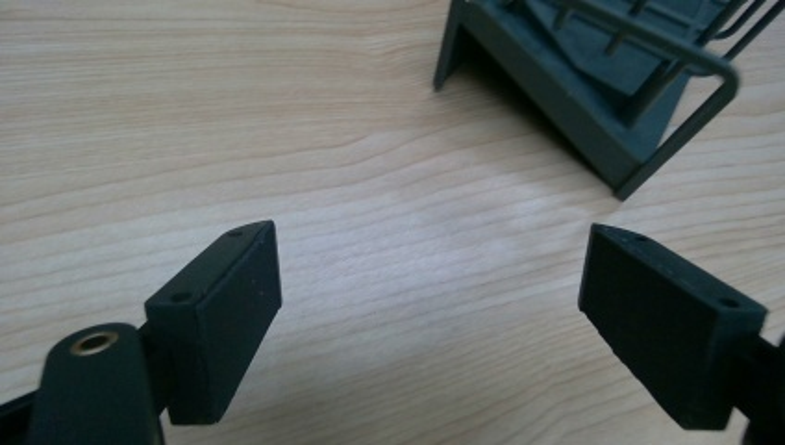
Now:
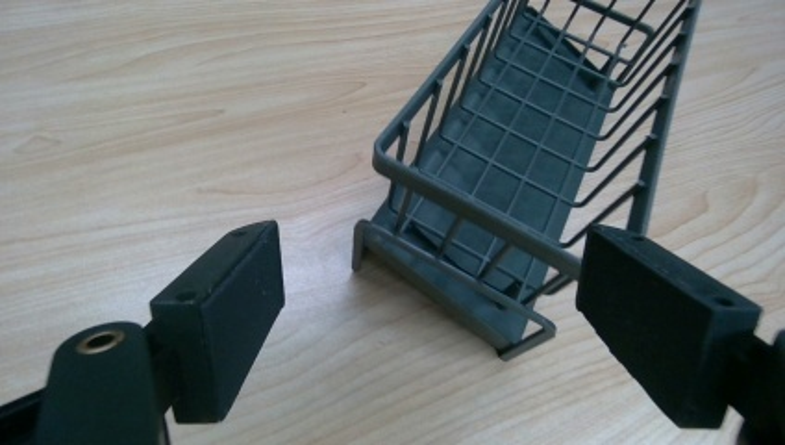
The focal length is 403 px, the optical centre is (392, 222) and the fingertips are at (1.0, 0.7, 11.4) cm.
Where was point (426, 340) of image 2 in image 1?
[523, 167]
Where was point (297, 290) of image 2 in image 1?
[365, 101]
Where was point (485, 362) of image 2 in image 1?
[597, 199]
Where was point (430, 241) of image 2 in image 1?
[541, 24]
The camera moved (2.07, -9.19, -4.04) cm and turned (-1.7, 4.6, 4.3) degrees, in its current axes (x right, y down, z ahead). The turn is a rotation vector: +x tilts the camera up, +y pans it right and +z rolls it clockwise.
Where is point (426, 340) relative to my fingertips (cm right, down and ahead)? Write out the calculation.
Same point in image 1: (523, 167)
Lens distortion: small
Corrected for the turn = (523, 167) rotated by (1.7, -4.6, -4.3) degrees = (484, 148)
Parallax in y = 148 - 340 = -192 px
Pixels from centre = 148 - 222 = -74 px
Depth = (focal length * move down - pixels from centre * move ahead) / parallax = (403 * (-9.19) - (-74) * (-4.04)) / (-192) = (-3703.57 - 298.96) / (-192) = -4002.53 / (-192) = 20.8 cm
Right of the camera = (x - centre x) * depth / focal length = (426 - 392) * 20.8 / 403 = 1.8 cm
Down from the camera = (y - centre y) * depth / focal length = (340 - 222) * 20.8 / 403 = 6.1 cm
Offset = (right, down, depth) - fingertips = (1.8, 6.1, 20.8) - (1.0, 0.7, 11.4) = (0.8, 5.4, 9.4) cm
Between the fingers? no
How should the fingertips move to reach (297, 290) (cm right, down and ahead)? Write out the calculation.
Same point in image 1: (365, 101)
Lens distortion: small
Corrected for the turn = (365, 101) rotated by (1.7, -4.6, -4.3) degrees = (322, 90)
Parallax in y = 90 - 290 = -200 px
Pixels from centre = 90 - 222 = -132 px
Depth = (focal length * move down - pixels from centre * move ahead) / parallax = (403 * (-9.19) - (-132) * (-4.04)) / (-200) = (-3703.57 - 533.28) / (-200) = -4236.85 / (-200) = 21.2 cm
Right of the camera = (x - centre x) * depth / focal length = (297 - 392) * 21.2 / 403 = -5.0 cm
Down from the camera = (y - centre y) * depth / focal length = (290 - 222) * 21.2 / 403 = 3.6 cm
Offset = (right, down, depth) - fingertips = (-5.0, 3.6, 21.2) - (1.0, 0.7, 11.4) = (-6.0, 2.9, 9.8) cm
Between the fingers? no
